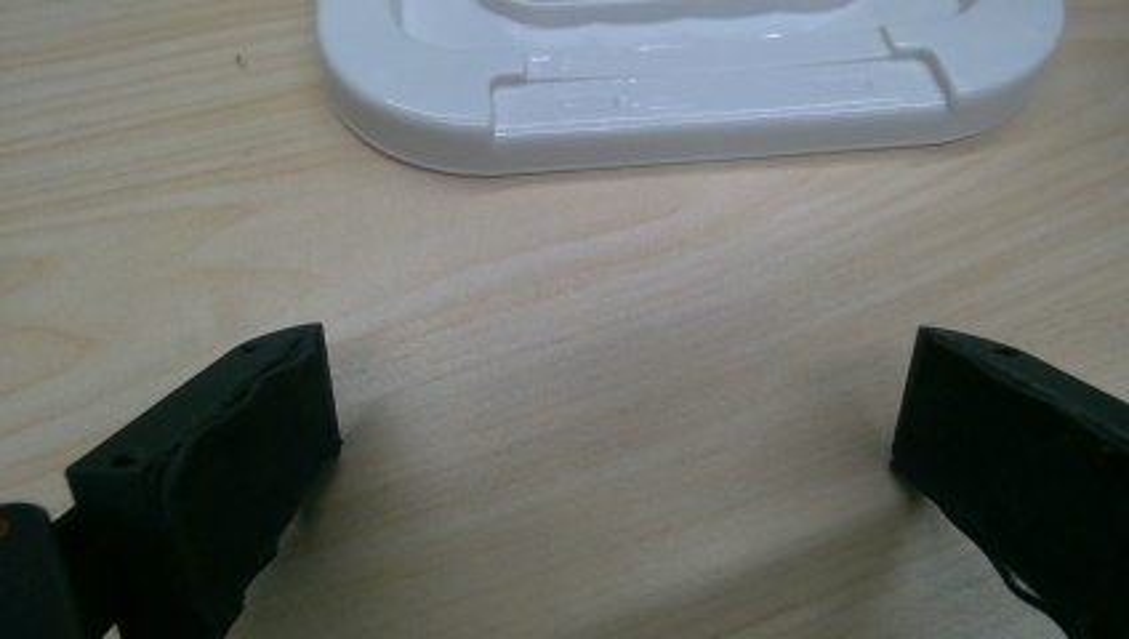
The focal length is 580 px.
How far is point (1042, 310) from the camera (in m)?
0.108
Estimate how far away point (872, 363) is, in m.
0.104
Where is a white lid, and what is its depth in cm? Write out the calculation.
Location: (491, 86)
Endpoints: (331, 87), (1029, 87)
Size in the image = 1029 - 331 = 698 px
Physical size ≈ 14.6 cm
Distance = focal length · physical size / size in the image = 580 · 14.6 / 698 = 12.1 cm
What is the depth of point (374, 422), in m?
0.099
